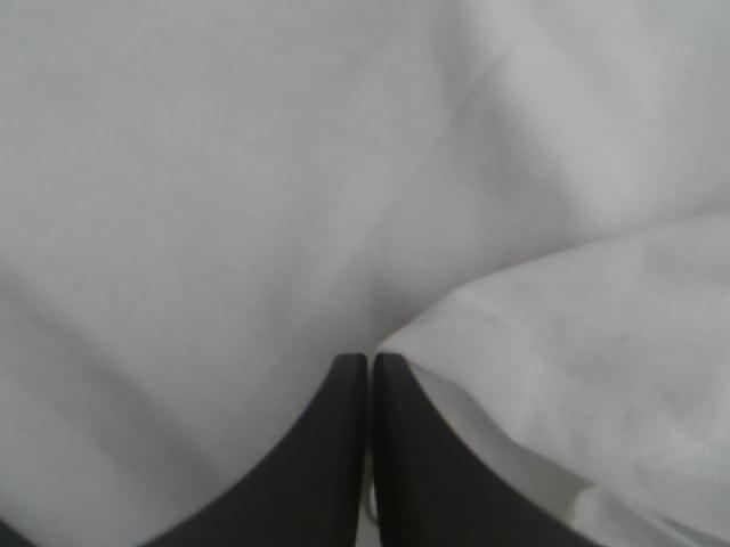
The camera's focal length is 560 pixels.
[request] Find the depth of the spot at [640, 152]. Reply in plain English.
[reply] Estimated at 0.166 meters.
[request] How far is the spot at [346, 197] from the spot at [173, 124]? Reply in plain English.
[reply] My estimate is 0.062 meters.
[request] In this picture, how far from the camera is the spot at [501, 275]? Reply in plain English.
[reply] Estimated at 0.166 meters.
[request] If I'm looking through this camera, how far away is the spot at [323, 270]? Reply in plain English.
[reply] The camera is 0.177 meters from the spot at [323, 270].
[request] Find the depth of the spot at [157, 304]. Reply in plain English.
[reply] That's 0.184 meters.
[request] From this vantage point, how far off is the spot at [173, 124]? Reply in plain English.
[reply] 0.184 meters from the camera.
[request] Estimate the distance between the camera and the spot at [346, 197]. Reply in plain English.
[reply] Maybe 0.177 meters.
